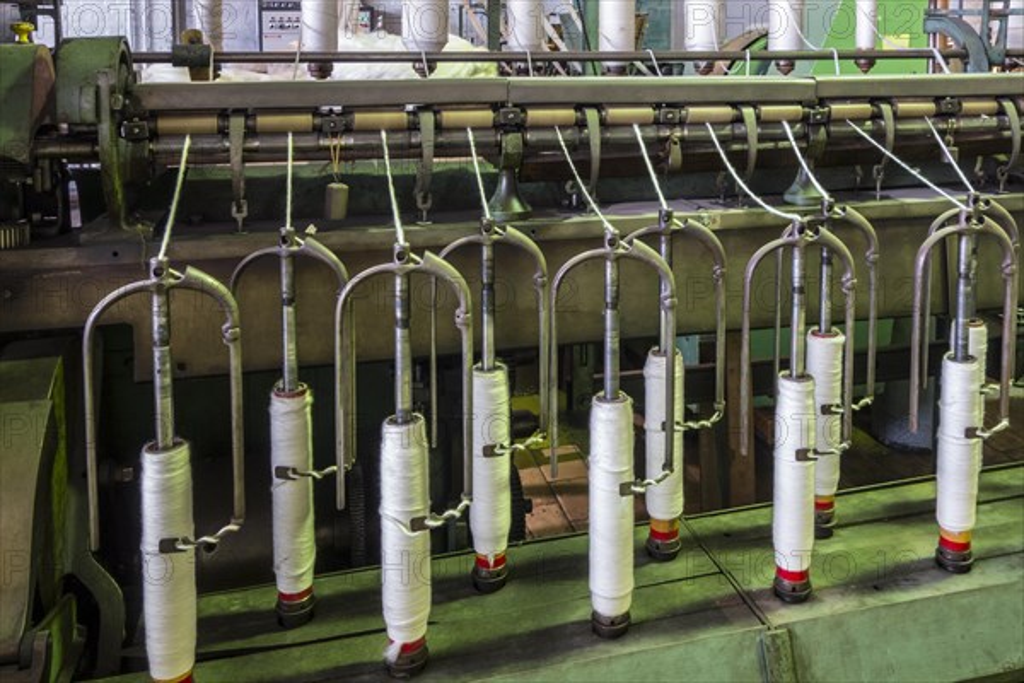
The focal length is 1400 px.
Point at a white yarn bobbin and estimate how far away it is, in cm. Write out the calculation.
Pixel: (398, 535)
Endpoints: (395, 659), (405, 424)
Span in pixels = √((405 - 395)² + (659 - 424)²) = 235 px
True span ≈ 36.3 cm
Depth = focal length × true span / span in pixels = 1400 × 36.3 / 235 = 216.3 cm
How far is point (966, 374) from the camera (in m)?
2.403
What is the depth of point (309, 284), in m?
2.447
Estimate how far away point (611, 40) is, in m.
2.929
